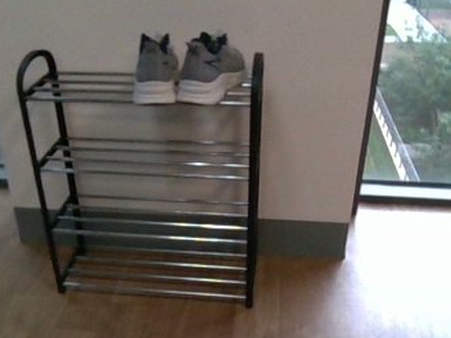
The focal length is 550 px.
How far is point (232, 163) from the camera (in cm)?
126.9
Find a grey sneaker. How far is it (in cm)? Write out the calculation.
Position in the image: (213, 69)
Opposite edges: (210, 103), (218, 35)
Size in pixels = √((218 − 210)² + (103 − 35)²) = 68 px
Real size ≈ 13.2 cm
Depth = focal length × real size / size in pixels = 550 × 13.2 / 68 = 106.8 cm
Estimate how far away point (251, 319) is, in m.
1.24
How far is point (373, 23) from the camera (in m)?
1.07
